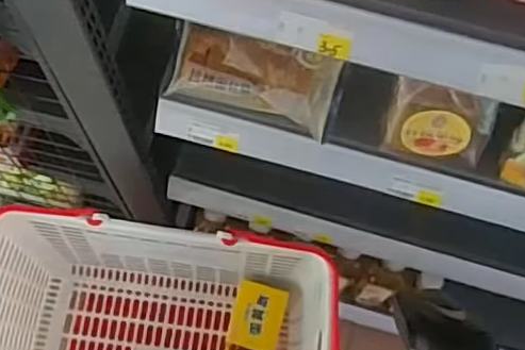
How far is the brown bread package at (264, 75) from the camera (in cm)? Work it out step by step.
Opposite edges: (177, 56), (332, 100)
Actual size ≈ 17.0 cm
Apparent size = √((332 - 177)² + (100 - 56)²) = 161 px
Focal length ≈ 700 px
Depth = focal length × actual size / apparent size = 700 × 17.0 / 161 = 73.9 cm
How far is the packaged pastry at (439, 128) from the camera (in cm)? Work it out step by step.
Opposite edges: (387, 111), (489, 140)
Actual size ≈ 10.8 cm
Apparent size = √((489 - 387)² + (140 - 111)²) = 106 px
Depth = focal length × actual size / apparent size = 700 × 10.8 / 106 = 71.3 cm
